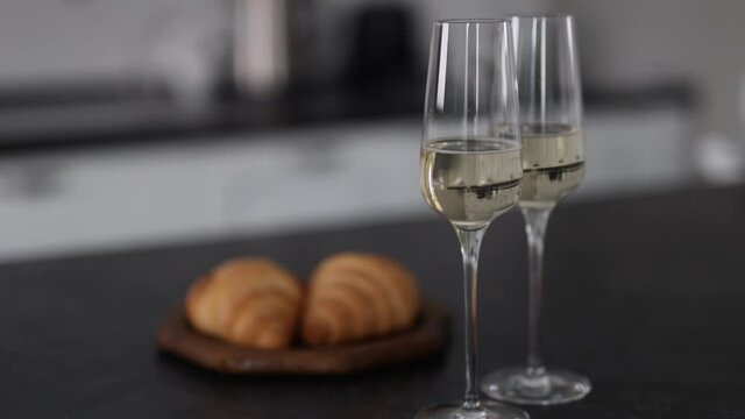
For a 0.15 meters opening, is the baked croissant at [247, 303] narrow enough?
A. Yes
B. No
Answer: A. Yes
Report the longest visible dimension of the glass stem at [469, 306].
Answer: 0.1 meters
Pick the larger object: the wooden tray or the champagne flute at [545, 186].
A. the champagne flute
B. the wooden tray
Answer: A. the champagne flute
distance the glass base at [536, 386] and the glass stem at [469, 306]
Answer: 0.1 meters
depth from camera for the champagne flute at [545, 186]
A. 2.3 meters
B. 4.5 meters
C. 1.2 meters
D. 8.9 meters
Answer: C. 1.2 meters
